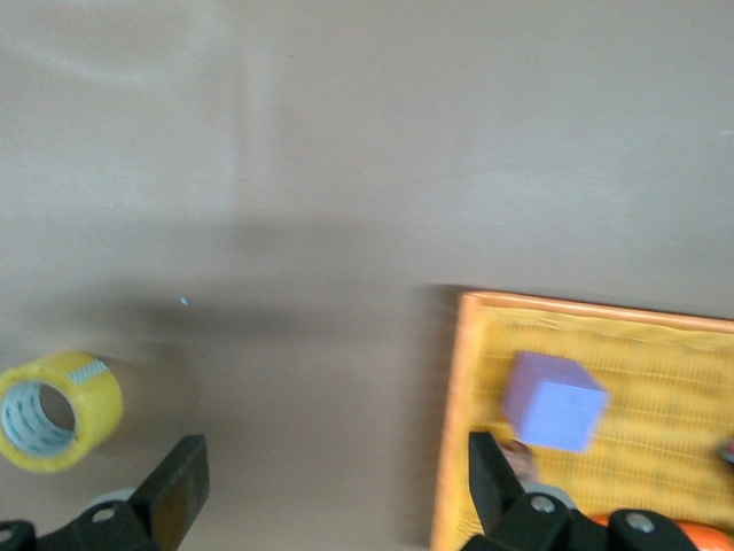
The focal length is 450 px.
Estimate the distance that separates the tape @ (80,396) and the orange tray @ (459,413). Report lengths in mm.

359

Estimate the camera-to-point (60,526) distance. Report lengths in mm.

500

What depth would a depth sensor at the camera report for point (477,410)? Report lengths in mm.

437

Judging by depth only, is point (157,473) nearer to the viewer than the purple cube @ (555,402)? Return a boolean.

true

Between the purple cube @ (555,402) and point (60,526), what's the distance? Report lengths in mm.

553

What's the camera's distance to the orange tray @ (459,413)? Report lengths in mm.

371

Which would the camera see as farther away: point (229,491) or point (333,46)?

point (229,491)

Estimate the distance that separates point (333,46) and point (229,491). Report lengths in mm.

468

